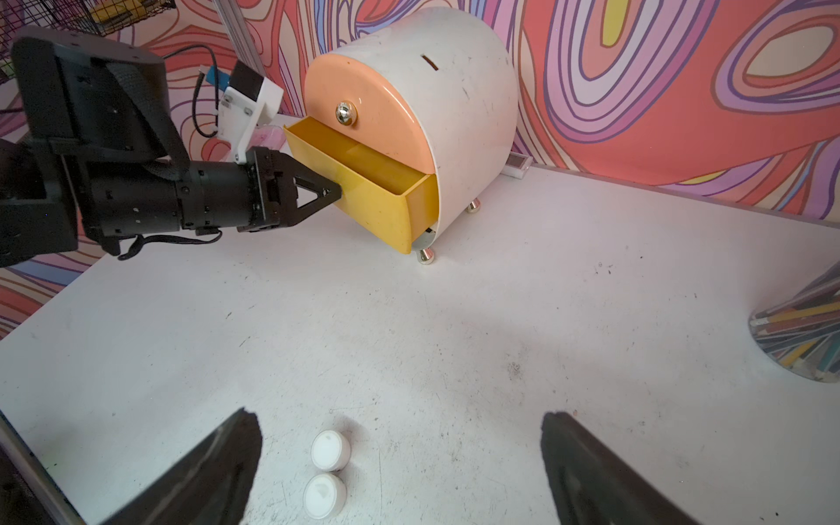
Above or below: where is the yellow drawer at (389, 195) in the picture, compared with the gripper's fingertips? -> above
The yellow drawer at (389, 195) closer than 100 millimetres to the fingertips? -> no
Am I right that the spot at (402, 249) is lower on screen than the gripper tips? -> no
